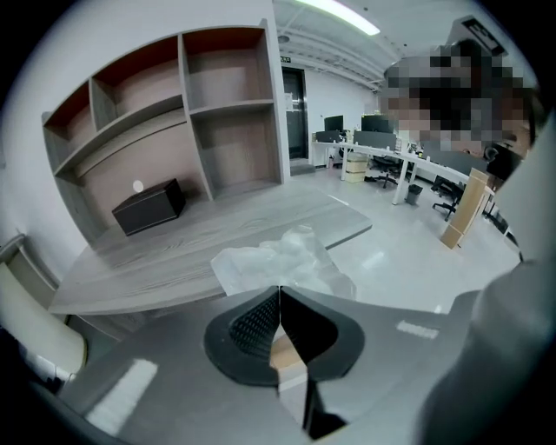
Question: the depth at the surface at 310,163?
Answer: 3420 millimetres

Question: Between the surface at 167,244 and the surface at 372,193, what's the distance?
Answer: 2613 millimetres

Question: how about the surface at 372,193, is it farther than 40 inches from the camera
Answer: Yes

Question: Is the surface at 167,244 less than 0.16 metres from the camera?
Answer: No

